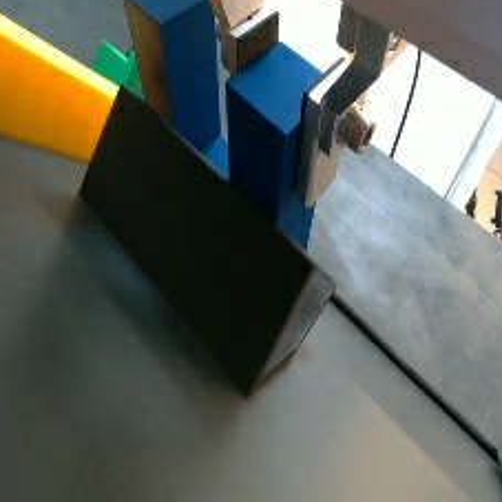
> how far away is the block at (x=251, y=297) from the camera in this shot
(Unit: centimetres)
About 13.9 centimetres.
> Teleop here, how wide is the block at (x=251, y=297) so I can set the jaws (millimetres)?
That'd be about 51 millimetres.
